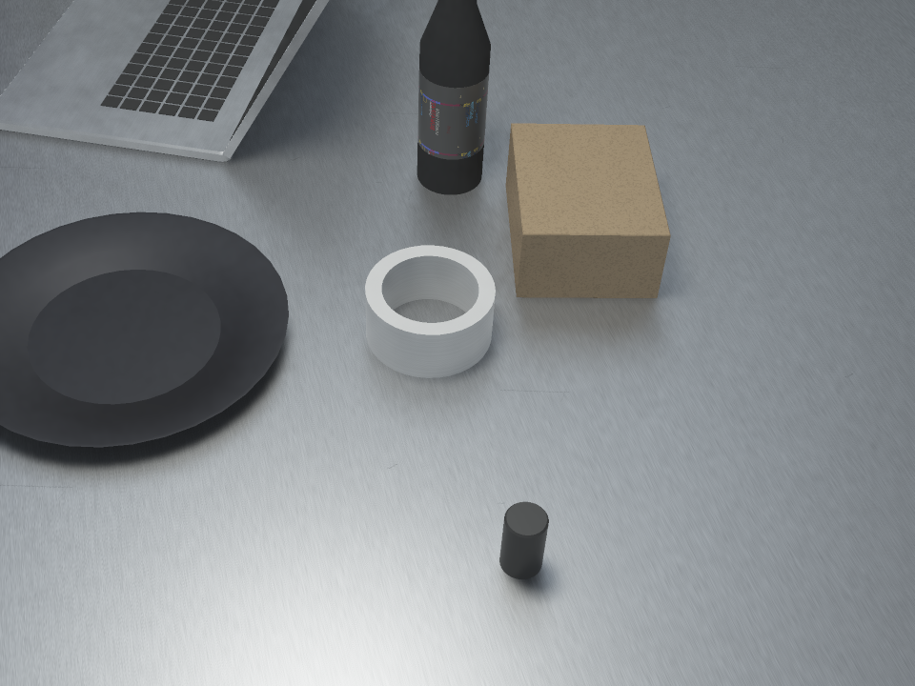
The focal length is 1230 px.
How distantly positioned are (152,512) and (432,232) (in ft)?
1.19

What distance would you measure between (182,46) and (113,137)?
158mm

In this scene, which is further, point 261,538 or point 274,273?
point 274,273

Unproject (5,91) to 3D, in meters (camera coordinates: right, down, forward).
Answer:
(-0.433, -0.240, 1.174)

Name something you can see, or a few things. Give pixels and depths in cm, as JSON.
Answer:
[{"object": "cylinder", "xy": [523, 540], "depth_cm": 79.6}]

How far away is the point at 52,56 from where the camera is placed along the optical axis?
1.22 meters

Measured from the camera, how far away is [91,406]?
913 mm

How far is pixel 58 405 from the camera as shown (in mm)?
909

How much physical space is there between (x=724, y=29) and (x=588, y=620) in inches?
30.10

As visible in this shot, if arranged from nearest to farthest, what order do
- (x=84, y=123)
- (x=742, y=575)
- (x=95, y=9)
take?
(x=742, y=575) → (x=84, y=123) → (x=95, y=9)

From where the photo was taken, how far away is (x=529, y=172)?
1025 mm

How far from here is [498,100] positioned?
1218 millimetres

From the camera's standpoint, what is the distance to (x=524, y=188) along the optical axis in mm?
1011

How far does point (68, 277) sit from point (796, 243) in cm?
62.5

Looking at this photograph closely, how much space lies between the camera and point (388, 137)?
1.17 metres

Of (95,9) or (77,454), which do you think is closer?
(77,454)

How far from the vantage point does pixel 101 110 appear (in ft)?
3.80

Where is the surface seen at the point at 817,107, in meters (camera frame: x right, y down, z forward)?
(0.362, -0.237, 1.232)
